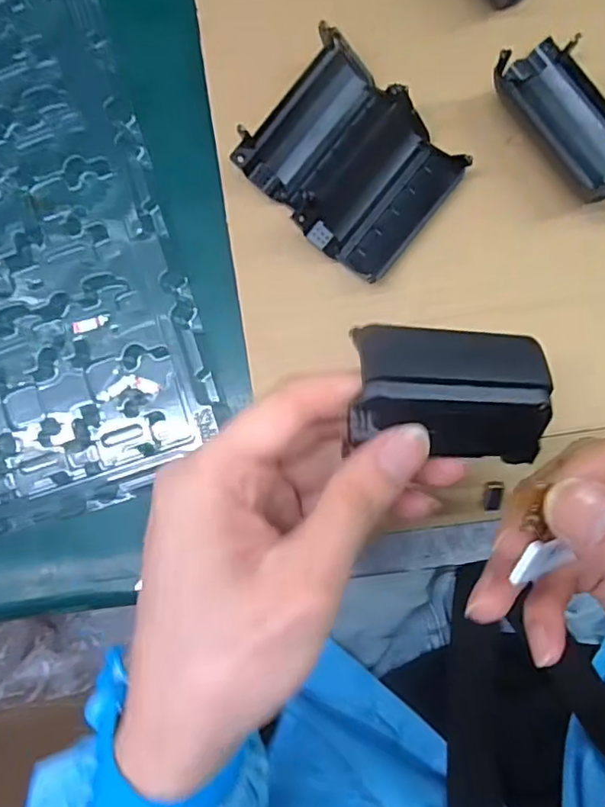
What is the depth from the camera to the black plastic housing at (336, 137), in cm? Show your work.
Edge pixels: (277, 104), (424, 227)
True span across the line of sight ≈ 8.7 cm
Span in pixels = √((424 − 277)² + (227 − 104)²) = 192 px
Focal length ≈ 570 px
Distance from the camera = focal length × true span / span in pixels = 570 × 8.7 / 192 = 25.8 cm
